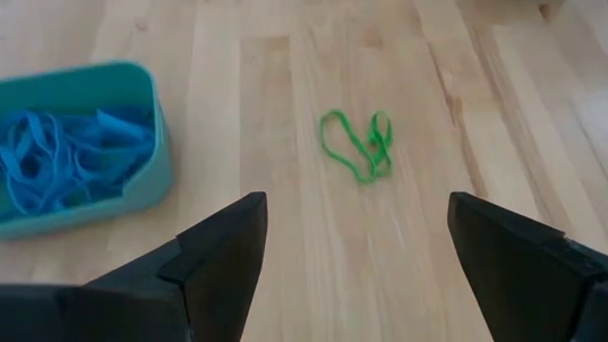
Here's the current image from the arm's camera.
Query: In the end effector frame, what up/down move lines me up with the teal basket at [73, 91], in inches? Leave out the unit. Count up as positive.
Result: +0.2
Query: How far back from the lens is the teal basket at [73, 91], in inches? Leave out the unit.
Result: 10.6
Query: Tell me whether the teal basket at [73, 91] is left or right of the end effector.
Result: left
